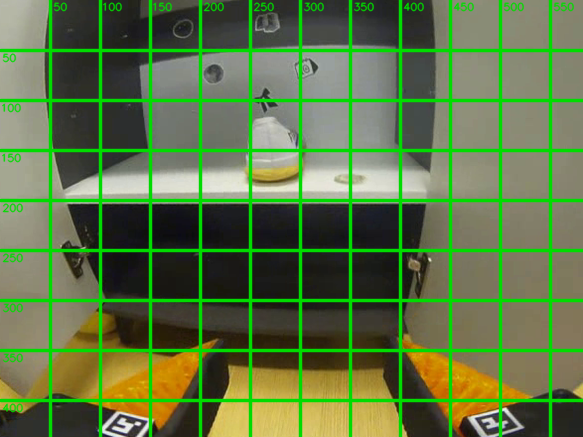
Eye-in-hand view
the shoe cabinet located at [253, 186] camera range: 12.5 inches.
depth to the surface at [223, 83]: 20.8 inches.
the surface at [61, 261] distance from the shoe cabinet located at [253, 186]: 11.3 inches.
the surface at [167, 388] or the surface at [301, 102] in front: The surface at [167, 388].
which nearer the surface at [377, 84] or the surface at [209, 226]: The surface at [377, 84].
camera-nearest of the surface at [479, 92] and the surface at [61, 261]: The surface at [479, 92].
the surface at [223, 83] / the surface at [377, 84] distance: 11.1 inches.
